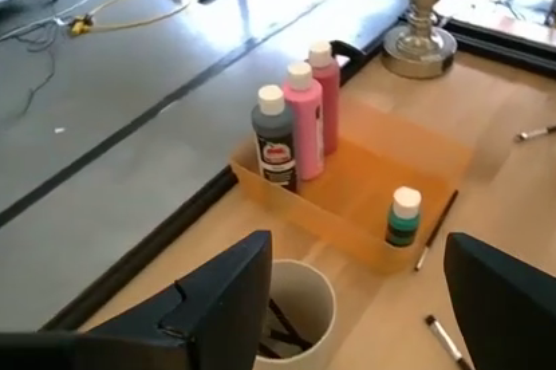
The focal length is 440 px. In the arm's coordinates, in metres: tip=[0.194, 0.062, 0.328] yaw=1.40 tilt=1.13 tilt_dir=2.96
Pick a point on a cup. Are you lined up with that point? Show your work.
Cup: at (292, 318)
Where the gripper would land if it went straight down: below the picture
Offset right in the picture ~ -0.032 m
Offset up in the picture ~ 0.124 m
Picture right, in the arm's axes = (cos(yaw), sin(yaw)) = (cos(1.40), sin(1.40)) = (0.170, 0.985)
Picture up, in the arm's axes = (-sin(yaw), cos(yaw)) = (-0.985, 0.170)
Move = offset right * picture right + offset up * picture up = -0.032 * (0.170, 0.985) + 0.124 * (-0.985, 0.170) = (-0.128, -0.010) m
New position = tip + move = (0.194, 0.062) + (-0.128, -0.010) = (0.066, 0.052) m
Distance to move = sqrt((-0.128)**2 + (-0.010)**2) = 0.128 m
Lined up (within 0.02 m)? 0.128 >= 0.02, so no
